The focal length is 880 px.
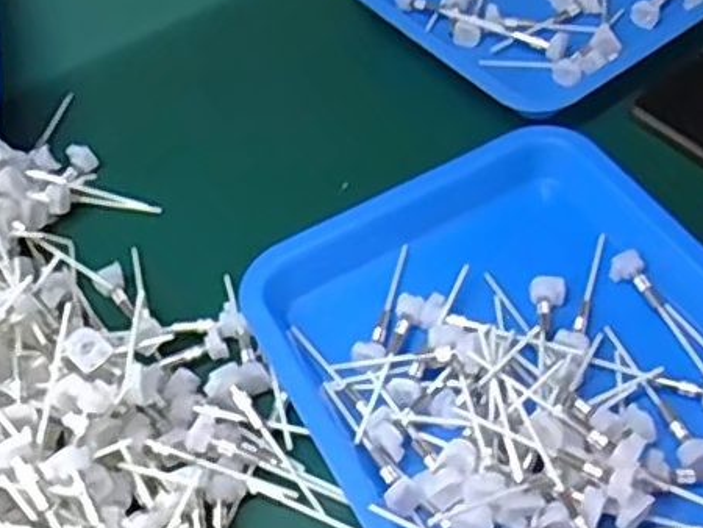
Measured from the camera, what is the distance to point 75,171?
1.928 feet

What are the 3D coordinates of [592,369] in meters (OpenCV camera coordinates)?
(0.125, 0.054, 0.442)

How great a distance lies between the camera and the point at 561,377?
1.364 feet

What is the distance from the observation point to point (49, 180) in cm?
56.4

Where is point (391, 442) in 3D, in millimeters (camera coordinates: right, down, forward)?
(19, 85, 415)

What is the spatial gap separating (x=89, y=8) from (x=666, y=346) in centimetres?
56.5

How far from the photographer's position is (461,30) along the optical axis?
62.0cm

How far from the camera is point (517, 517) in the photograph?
1.264ft

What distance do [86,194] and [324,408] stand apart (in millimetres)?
229

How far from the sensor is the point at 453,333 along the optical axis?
1.449 ft

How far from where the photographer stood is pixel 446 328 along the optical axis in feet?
1.483

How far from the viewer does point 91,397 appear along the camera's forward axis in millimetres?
397

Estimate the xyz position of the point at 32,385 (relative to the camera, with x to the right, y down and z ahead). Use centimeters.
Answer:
(-15.0, 5.8, 42.8)

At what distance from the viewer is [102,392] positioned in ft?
1.311

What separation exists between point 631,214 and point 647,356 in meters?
0.080
